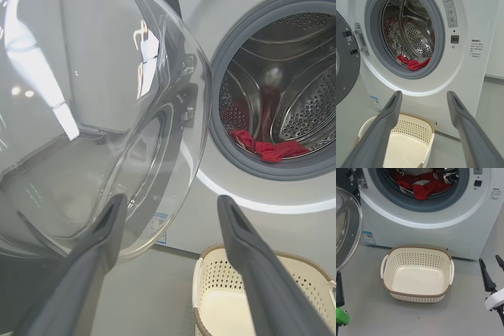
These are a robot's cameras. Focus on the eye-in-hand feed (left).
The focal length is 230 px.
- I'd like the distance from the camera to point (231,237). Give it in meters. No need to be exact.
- about 0.07 m
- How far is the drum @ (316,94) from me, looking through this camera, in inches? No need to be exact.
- about 26 in
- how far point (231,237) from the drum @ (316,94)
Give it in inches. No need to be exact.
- about 30 in
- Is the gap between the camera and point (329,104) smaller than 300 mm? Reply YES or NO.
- NO
